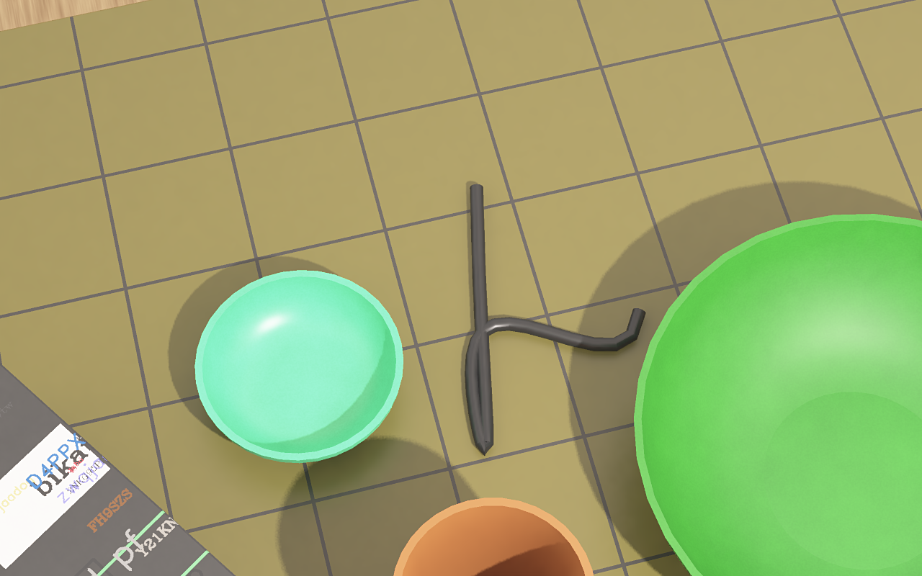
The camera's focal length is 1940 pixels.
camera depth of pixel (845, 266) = 0.813 m
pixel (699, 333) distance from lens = 0.798 m
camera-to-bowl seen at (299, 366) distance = 0.823 m
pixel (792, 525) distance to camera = 0.791 m
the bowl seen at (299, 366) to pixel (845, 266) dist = 0.234 m
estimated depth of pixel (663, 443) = 0.780 m
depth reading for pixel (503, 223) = 0.858 m
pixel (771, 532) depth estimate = 0.789 m
